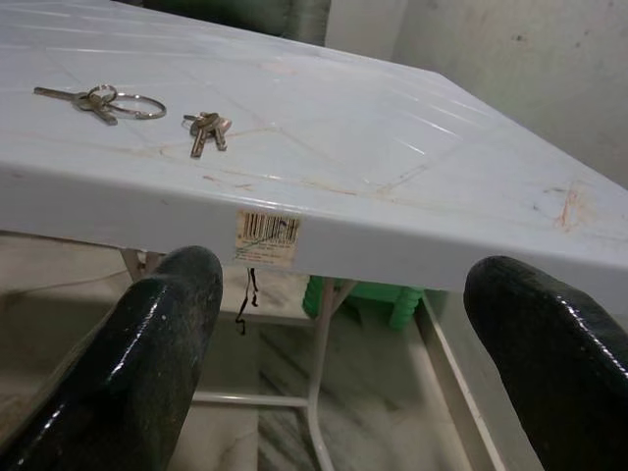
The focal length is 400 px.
distance from camera to point (513,28): 39.3 inches
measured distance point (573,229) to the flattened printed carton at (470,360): not in view
true distance point (465,242) to the ringed key at (102,100): 10.1 inches
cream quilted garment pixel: no cream quilted garment in this image
